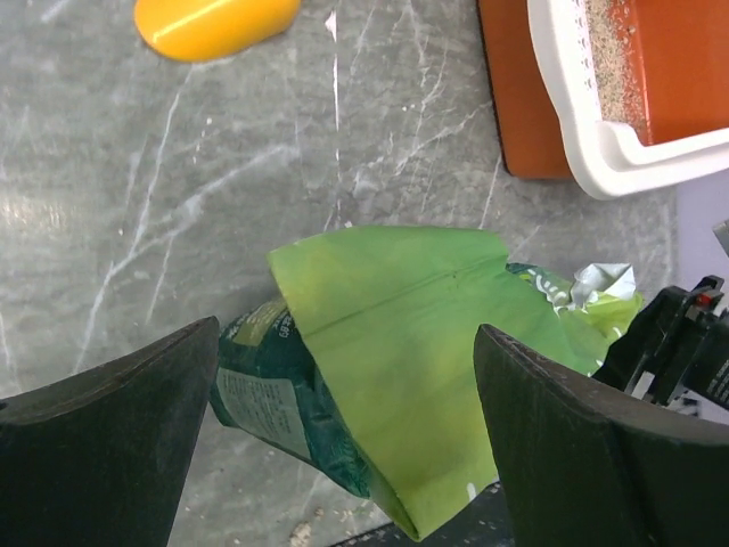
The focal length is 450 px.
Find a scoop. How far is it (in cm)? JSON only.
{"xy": [183, 29], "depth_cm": 28.2}
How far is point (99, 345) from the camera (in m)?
0.268
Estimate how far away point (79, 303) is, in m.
0.263
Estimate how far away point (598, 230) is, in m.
0.558
